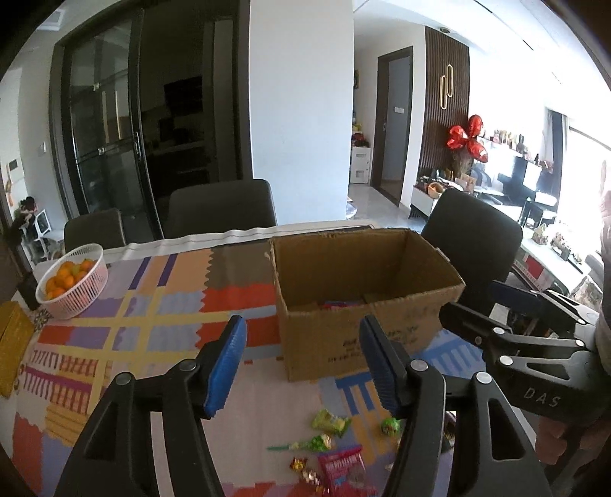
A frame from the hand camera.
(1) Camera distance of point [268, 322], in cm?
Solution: ~39.7 cm
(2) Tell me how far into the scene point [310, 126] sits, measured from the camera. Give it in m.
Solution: ~1.202 m
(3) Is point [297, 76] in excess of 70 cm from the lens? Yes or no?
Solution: yes
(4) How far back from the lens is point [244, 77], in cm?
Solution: ~96.1 cm
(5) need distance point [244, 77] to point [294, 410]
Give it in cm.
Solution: ~140.9 cm
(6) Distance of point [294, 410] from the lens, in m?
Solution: ~0.267 m
